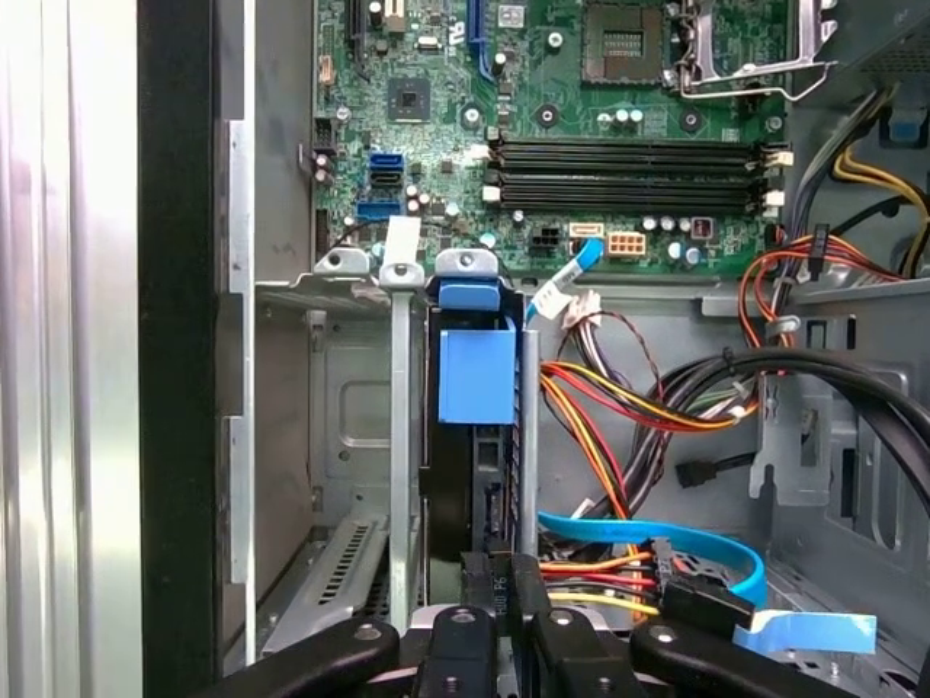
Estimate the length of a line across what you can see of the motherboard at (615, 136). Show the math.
Physical size: about 24.2 cm
Edge pixels: (313, 135), (780, 138)
Apparent size = sqrt((780 - 313)^2 + (138 - 135)^2) = 467 px
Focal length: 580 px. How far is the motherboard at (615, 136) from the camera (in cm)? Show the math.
Depth = focal length * physical size / apparent size = 580 * 24.2 / 467 = 30.1 cm
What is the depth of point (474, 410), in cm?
16.0
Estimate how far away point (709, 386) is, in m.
0.267
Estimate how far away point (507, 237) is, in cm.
29.7
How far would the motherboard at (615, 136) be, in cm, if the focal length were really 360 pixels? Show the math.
Depth = focal length * physical size / apparent size = 360 * 24.2 / 467 = 18.7 cm
